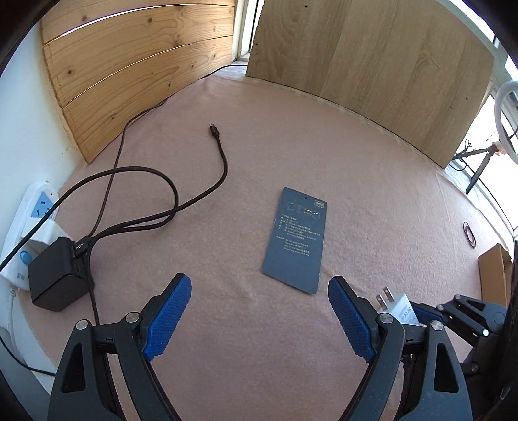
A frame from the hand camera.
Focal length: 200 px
Grasp planning: width of the dark rectangular card?
Around 2.0 inches.
Find the depth of the dark rectangular card.
Around 6.7 inches.
Find the depth of the white plug-in charger block seen at (x=398, y=306).
Around 5.1 inches.
